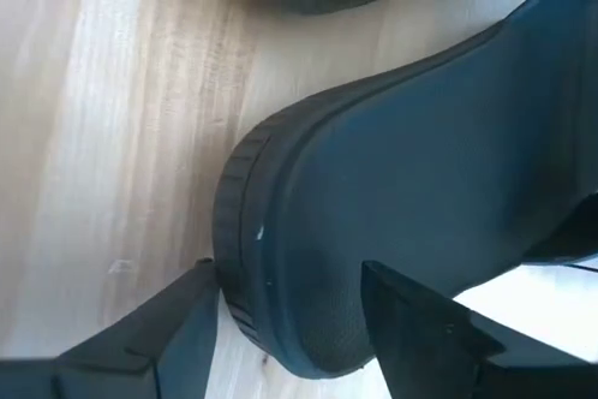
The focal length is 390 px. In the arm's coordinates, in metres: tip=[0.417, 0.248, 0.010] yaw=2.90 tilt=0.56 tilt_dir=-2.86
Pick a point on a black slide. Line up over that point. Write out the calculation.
Black slide: at (431, 170)
Spot straight below the gripper: (298, 283)
Gap right in the image ≈ 0.056 m
Gap up in the image ≈ 0.032 m
Image right, in the arm's axes = (cos(yaw), sin(yaw)) = (cos(2.90), sin(2.90)) = (-0.971, 0.239)
Image up, in the arm's axes = (-sin(yaw), cos(yaw)) = (-0.239, -0.971)
Move = gap right × image right + gap up × image up = 0.056 × (-0.971, 0.239) + 0.032 × (-0.239, -0.971) = (-0.062, -0.018) m
New position = tip + move = (0.417, 0.248) + (-0.062, -0.018) = (0.355, 0.230) m
Distance to move = √((-0.062)² + (-0.018)²) = 0.065 m
Lined up before the move (within 0.02 m)? 0.065 ≥ 0.02, so no
